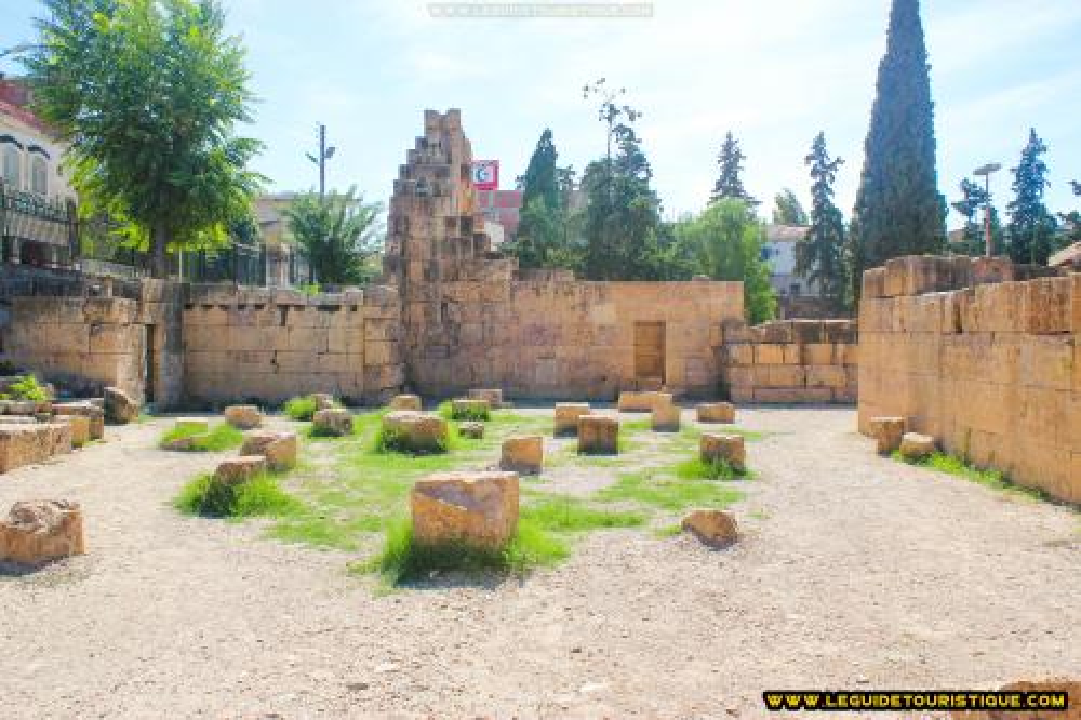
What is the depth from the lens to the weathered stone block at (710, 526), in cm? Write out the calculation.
Edges: (681, 526), (738, 528)
Real size across the line of sight ≈ 39.7 cm
Size in pixels = √((738 - 681)² + (528 - 526)²) = 57 px
Focal length ≈ 890 px
Depth = focal length × real size / size in pixels = 890 × 39.7 / 57 = 619.9 cm
